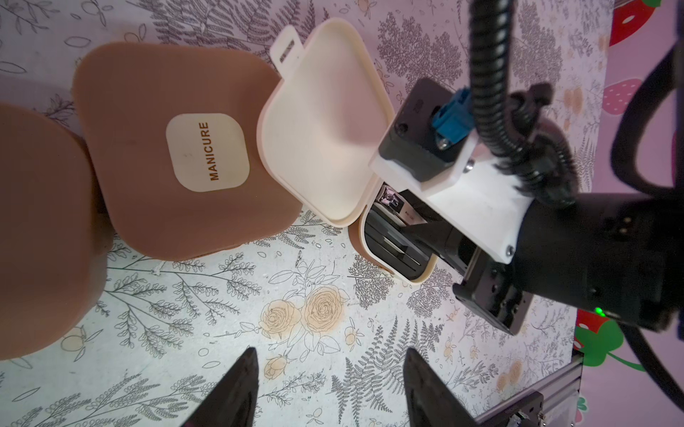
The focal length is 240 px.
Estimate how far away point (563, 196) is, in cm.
10.0
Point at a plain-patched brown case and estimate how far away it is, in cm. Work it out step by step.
Location: (55, 227)
Opposite edges: (56, 124), (56, 339)
Apparent size = 339 - 124 = 215 px
Actual size ≈ 9.3 cm
Depth = focal length · actual size / apparent size = 240 · 9.3 / 215 = 10.4 cm
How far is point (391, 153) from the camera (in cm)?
10.3
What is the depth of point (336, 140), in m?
0.160
